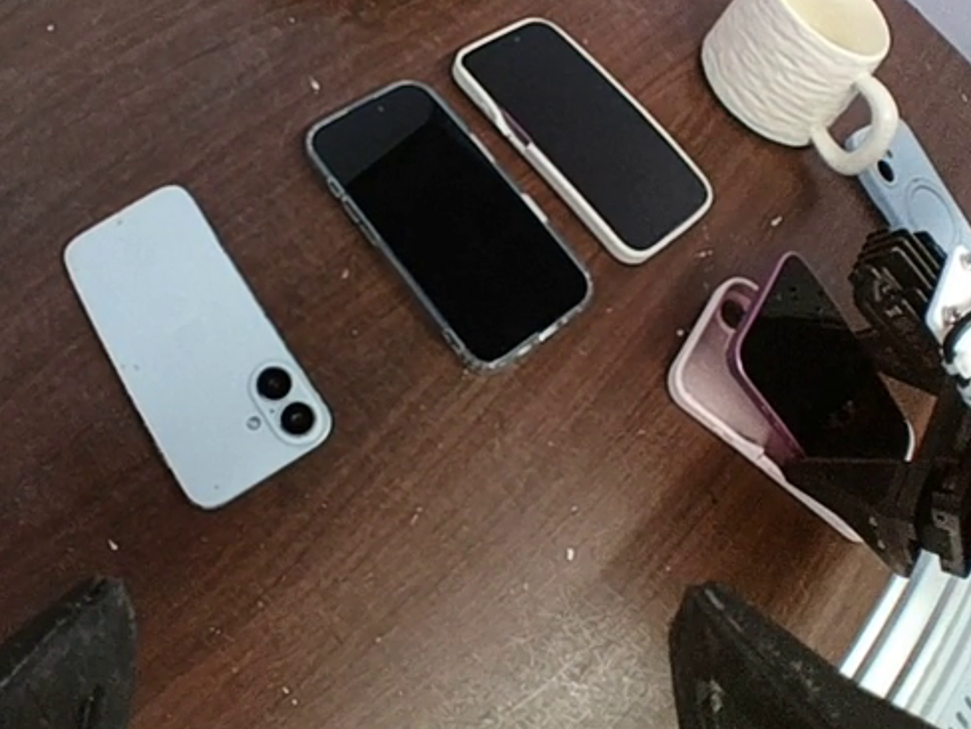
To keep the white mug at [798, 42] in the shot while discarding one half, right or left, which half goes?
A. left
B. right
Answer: A
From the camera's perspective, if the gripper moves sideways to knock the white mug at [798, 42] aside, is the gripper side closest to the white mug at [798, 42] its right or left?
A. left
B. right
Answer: B
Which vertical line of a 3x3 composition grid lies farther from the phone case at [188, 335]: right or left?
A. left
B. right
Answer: B
